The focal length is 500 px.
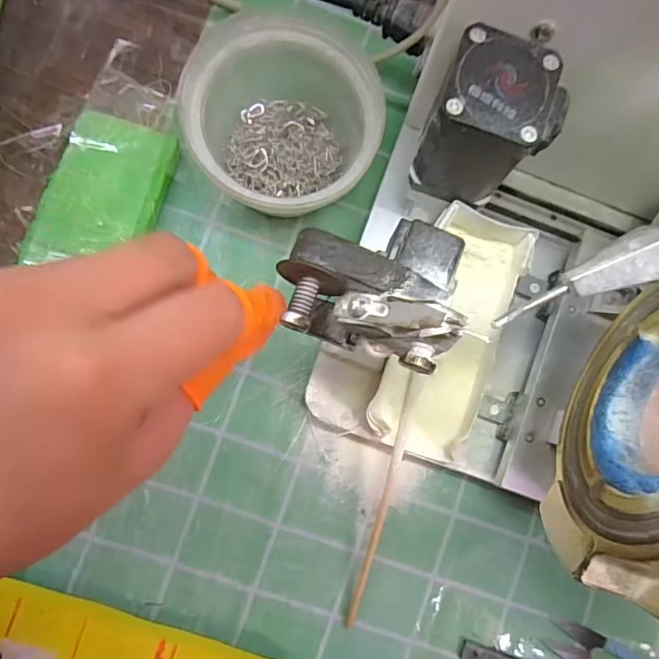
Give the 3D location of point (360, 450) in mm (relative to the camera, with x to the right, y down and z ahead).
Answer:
(18, 72, 285)

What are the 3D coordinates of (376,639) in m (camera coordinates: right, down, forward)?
(0.027, 0.178, 0.263)

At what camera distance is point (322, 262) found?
162 millimetres

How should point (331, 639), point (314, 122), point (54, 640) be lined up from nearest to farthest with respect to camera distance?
point (54, 640)
point (331, 639)
point (314, 122)

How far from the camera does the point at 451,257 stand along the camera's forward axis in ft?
0.582

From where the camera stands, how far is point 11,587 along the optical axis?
233mm

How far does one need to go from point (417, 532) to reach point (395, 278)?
0.585 feet

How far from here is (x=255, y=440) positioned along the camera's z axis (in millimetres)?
279

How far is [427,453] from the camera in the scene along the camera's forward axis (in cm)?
26.2

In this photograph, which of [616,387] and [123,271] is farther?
[616,387]

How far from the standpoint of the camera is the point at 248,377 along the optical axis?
0.286m

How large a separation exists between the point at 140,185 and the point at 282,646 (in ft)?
0.888

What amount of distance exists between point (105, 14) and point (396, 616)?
1.287 feet

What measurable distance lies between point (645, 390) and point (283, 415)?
0.586ft

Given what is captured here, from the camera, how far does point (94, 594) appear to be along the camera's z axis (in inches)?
10.14

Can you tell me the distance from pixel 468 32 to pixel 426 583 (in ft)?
0.882

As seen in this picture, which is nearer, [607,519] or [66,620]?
[607,519]

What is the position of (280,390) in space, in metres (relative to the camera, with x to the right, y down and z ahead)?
(-0.029, 0.037, 0.286)

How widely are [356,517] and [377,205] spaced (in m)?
0.179

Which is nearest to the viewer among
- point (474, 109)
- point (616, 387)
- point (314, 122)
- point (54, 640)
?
point (616, 387)

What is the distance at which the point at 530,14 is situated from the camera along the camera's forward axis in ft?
0.697

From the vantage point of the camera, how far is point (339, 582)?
0.269 m

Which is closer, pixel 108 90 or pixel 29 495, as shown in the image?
pixel 29 495
